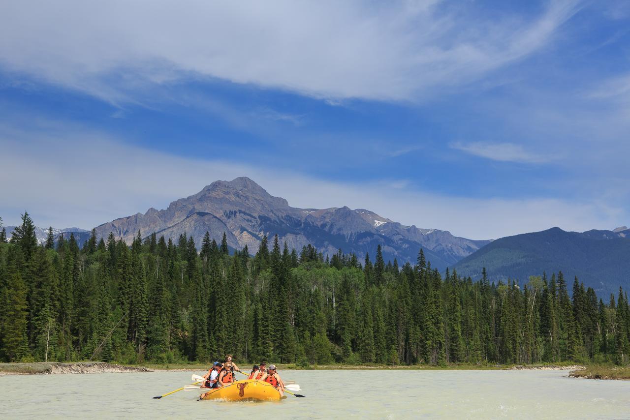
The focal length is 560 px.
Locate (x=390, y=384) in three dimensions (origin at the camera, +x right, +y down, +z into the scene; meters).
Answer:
(8.81, 20.48, 65.31)

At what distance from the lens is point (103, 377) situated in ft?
223

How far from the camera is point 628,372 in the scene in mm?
77938

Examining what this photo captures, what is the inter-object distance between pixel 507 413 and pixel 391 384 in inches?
1244

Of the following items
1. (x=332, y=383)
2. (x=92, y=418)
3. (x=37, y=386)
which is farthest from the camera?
(x=332, y=383)

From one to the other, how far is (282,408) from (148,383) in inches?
1191

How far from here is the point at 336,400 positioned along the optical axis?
43750 mm

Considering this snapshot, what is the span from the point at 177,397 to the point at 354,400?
1416cm

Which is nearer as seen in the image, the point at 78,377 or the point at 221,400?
the point at 221,400

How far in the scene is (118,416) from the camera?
1248 inches

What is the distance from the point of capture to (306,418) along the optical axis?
31625mm

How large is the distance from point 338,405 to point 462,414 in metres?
9.14

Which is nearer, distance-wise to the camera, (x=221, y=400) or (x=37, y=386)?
(x=221, y=400)

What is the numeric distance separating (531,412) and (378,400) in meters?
12.6

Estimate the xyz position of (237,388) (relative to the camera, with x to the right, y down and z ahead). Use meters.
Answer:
(-5.36, 12.42, 38.75)

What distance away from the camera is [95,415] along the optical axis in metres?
31.8

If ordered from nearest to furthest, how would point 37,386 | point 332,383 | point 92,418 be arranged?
point 92,418 < point 37,386 < point 332,383

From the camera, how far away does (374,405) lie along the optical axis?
39344 millimetres

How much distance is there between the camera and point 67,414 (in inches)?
1259

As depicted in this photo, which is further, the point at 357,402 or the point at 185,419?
the point at 357,402

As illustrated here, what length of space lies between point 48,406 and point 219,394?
1116 cm

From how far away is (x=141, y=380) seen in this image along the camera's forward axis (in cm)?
6619

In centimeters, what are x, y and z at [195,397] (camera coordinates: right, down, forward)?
(-969, 1514, 4500)
